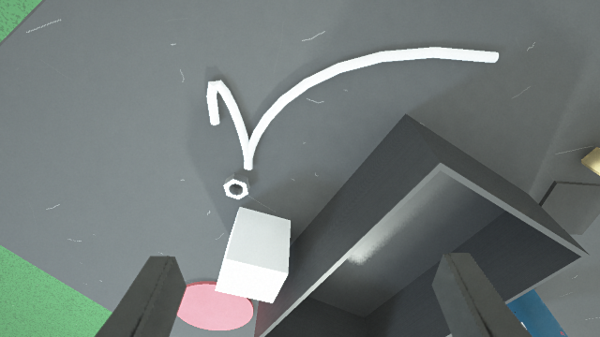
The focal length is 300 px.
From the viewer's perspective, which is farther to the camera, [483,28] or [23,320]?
[23,320]

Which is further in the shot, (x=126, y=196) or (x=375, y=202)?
(x=126, y=196)

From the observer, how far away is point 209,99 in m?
0.220

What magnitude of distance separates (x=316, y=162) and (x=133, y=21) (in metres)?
0.165

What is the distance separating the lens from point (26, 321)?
5.252 feet

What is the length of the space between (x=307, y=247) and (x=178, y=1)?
216 mm

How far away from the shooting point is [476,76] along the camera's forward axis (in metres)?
0.216

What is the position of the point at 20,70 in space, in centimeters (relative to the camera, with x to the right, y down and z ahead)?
(-20.1, -7.0, 21.6)

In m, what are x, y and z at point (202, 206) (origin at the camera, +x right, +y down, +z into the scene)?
(-0.093, 0.036, 0.285)

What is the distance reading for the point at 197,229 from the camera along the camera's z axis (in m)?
0.302

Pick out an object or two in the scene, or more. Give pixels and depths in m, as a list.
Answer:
- bin (411, 243): 0.307 m
- tile (573, 205): 0.276 m
- coaster (214, 307): 0.370 m
- block (256, 256): 0.245 m
- nut (234, 190): 0.269 m

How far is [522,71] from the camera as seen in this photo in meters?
0.214

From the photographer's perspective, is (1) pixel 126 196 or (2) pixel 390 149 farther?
(1) pixel 126 196

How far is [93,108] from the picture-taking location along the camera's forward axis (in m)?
0.232

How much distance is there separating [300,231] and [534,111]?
22.1 centimetres

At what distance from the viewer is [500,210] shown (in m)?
0.281

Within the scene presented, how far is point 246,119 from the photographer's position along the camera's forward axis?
0.236 meters

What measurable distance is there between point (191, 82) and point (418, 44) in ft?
0.531
